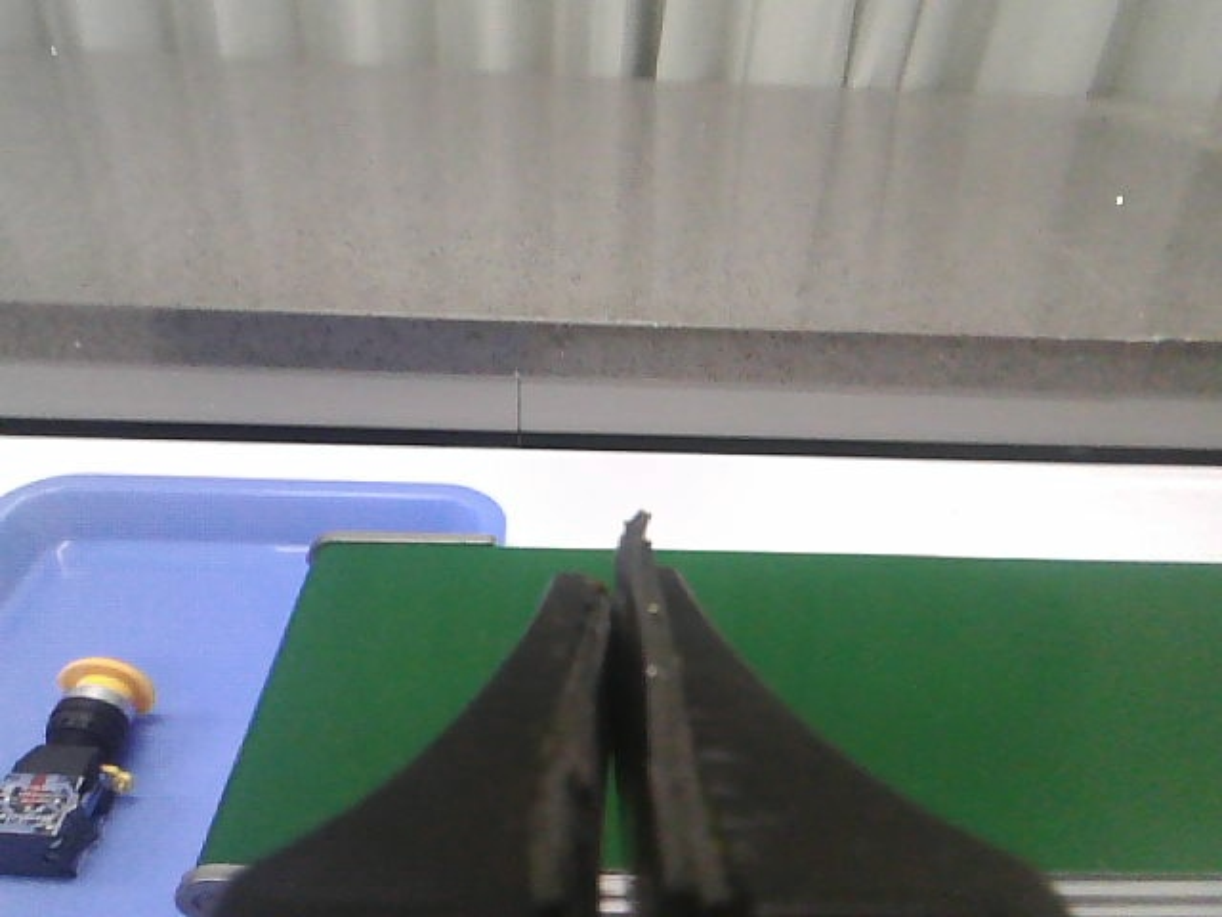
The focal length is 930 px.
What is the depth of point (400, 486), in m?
0.506
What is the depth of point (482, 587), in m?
0.394
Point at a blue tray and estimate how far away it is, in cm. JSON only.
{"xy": [212, 575], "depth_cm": 48.1}
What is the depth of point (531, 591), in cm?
39.4
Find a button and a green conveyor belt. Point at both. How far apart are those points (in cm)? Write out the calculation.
Button: at (75, 763), depth ≈ 35.8 cm
Green conveyor belt: at (917, 669), depth ≈ 36.7 cm
Difference in the image plane ≈ 32.4 cm
Depth difference = 36.7 − 35.8 = 0.9 cm
Straight-line distance = √(difference in the image plane² + depth difference²) = √(32.4² + 0.9²) = 32.4 cm
